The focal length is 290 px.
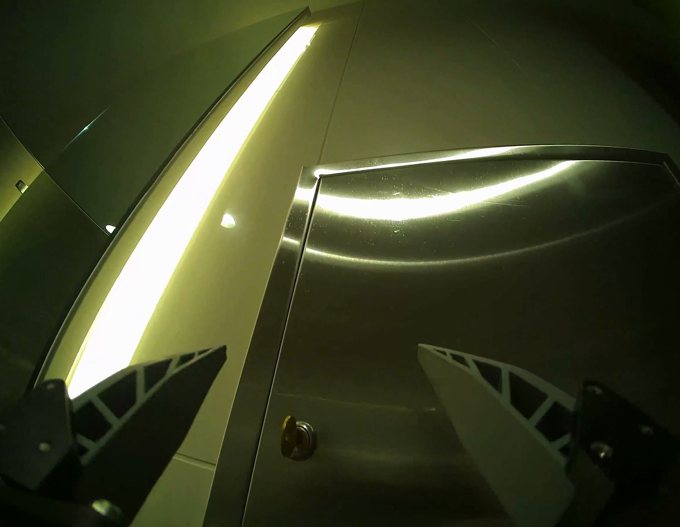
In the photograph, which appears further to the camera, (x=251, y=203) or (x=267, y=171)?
(x=267, y=171)

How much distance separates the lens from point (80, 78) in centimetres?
134.5

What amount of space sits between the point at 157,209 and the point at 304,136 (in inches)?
8.50

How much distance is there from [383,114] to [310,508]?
0.42 m

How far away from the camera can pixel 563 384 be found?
0.15 meters

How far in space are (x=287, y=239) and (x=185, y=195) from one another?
17.8 centimetres

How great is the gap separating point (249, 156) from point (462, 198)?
0.958ft

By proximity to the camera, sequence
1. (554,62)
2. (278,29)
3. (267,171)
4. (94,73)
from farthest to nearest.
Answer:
1. (94,73)
2. (278,29)
3. (554,62)
4. (267,171)

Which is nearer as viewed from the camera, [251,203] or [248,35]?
[251,203]

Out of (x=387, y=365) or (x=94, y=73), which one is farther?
(x=94, y=73)

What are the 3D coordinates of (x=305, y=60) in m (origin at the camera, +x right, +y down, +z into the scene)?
(-0.078, -0.478, 0.633)

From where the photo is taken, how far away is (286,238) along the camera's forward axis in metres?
0.27

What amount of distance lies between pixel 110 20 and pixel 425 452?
6.815ft

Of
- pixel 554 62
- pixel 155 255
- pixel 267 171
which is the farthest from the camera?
pixel 554 62

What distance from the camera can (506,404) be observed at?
0.228ft

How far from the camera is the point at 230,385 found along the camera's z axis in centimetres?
19.6

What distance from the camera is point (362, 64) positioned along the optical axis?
1.725ft

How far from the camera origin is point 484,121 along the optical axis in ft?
1.07

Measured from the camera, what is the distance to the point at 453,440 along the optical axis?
0.14 m

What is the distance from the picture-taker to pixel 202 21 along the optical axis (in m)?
1.15

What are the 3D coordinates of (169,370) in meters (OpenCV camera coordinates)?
(-0.050, 0.032, 0.078)

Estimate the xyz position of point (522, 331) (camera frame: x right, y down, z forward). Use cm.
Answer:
(11.4, 4.2, 17.2)
